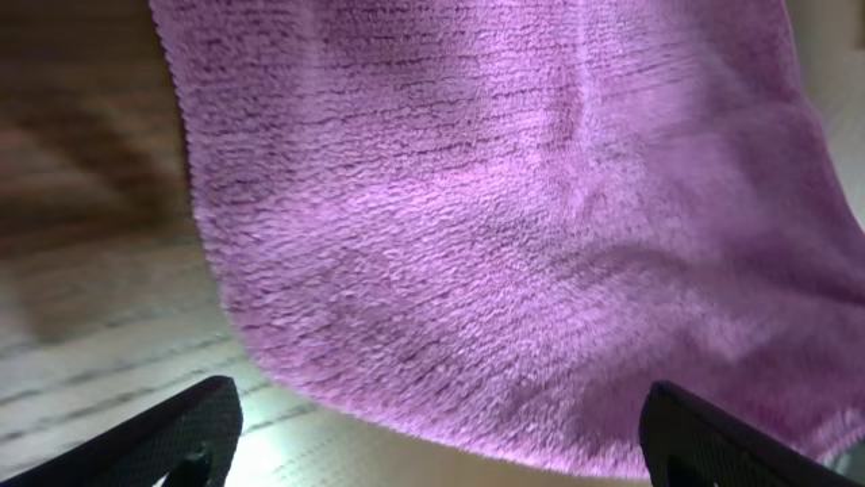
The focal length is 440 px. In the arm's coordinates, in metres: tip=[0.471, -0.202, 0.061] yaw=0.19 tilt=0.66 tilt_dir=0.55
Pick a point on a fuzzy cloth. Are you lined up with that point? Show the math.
Fuzzy cloth: at (514, 203)
Where the gripper would land, going straight down: (317, 305)
Error right in the image: about 0.083 m
Error up in the image: about 0.029 m
Image right, in the arm's axes = (cos(yaw), sin(yaw)) = (cos(0.19), sin(0.19)) = (0.982, 0.189)
Image up, in the arm's axes = (-sin(yaw), cos(yaw)) = (-0.189, 0.982)
Move = error right * image right + error up * image up = 0.083 * (0.982, 0.189) + 0.029 * (-0.189, 0.982) = (0.076, 0.044) m
Target = tip + move = (0.471, -0.202) + (0.076, 0.044) = (0.547, -0.158) m
Length of the move = sqrt(0.076^2 + 0.044^2) = 0.088 m
Lined up (within 0.02 m)? 0.088 >= 0.02, so no
